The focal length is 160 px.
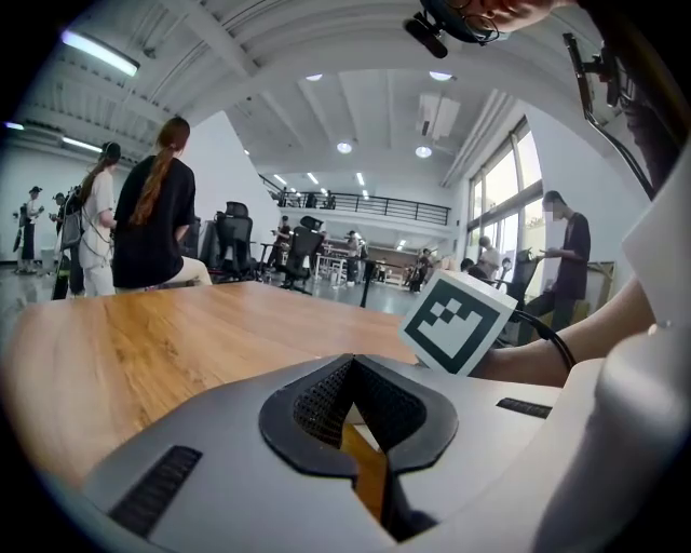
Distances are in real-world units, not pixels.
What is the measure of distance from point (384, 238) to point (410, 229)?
110.2cm

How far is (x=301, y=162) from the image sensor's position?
6123 millimetres

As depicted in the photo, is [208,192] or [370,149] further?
[370,149]

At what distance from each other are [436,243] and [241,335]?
6995mm

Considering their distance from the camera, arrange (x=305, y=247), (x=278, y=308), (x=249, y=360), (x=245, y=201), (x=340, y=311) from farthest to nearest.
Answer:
(x=245, y=201) > (x=305, y=247) > (x=340, y=311) > (x=278, y=308) > (x=249, y=360)

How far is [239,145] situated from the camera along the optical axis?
279.7 cm

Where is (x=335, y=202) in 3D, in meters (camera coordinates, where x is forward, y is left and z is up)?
(6.439, 0.609, 3.054)

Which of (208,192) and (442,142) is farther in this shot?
(442,142)

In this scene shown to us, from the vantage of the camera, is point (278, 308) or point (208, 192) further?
point (208, 192)

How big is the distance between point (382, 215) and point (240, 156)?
489.0 cm

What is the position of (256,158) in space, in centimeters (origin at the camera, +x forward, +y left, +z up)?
(628.3, 455.2, 573.2)

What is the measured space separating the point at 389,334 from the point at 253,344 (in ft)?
1.253

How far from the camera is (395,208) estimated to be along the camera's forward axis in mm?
5955

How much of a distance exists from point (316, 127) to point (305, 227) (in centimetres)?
578.8

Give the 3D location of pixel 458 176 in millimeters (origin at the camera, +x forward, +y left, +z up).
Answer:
(4741, -3942, 3608)

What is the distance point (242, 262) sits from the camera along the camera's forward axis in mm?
1690

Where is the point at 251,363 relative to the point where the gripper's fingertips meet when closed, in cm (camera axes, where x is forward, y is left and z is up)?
(12.3, 17.6, -9.7)

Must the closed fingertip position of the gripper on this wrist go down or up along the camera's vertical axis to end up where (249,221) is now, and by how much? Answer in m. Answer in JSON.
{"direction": "up", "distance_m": 0.633}

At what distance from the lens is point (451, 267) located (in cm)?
471.1

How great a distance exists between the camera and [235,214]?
1.489 meters

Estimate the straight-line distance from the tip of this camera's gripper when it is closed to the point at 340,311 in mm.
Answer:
535

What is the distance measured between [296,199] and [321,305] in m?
7.027

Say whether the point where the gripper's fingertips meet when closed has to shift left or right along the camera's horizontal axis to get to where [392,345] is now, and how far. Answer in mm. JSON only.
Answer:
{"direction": "right", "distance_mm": 108}

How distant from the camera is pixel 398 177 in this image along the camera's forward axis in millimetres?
5741

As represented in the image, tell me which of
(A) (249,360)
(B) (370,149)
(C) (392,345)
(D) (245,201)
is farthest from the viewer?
(B) (370,149)

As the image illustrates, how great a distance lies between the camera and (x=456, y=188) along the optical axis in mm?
5186

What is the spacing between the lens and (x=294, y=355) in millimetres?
290
